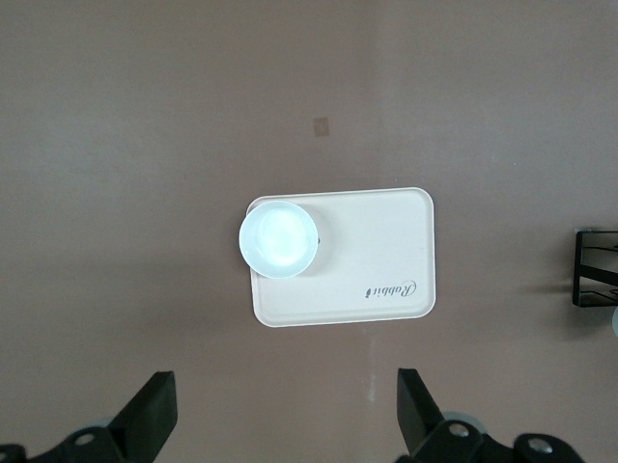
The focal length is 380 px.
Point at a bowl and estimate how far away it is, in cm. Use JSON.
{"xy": [278, 239], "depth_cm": 60.4}
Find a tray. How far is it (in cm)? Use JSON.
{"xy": [377, 251], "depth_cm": 62.5}
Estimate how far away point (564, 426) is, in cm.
66.7
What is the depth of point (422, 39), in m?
0.590
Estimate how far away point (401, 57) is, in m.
0.593
